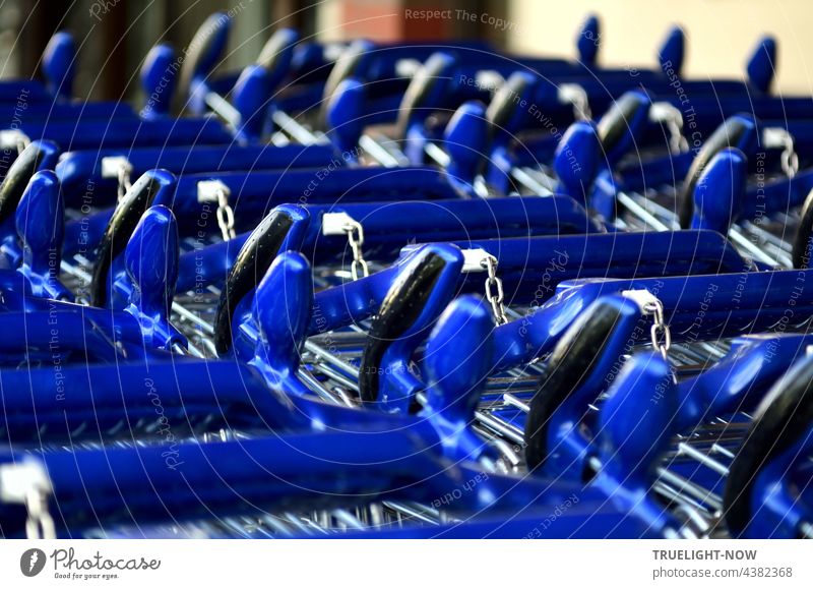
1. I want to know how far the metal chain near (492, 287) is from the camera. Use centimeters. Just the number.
237.5
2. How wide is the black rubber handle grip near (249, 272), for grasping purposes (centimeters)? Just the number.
3.0
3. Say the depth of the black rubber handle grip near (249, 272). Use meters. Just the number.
2.222
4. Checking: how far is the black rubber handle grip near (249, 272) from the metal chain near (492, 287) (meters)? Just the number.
0.280
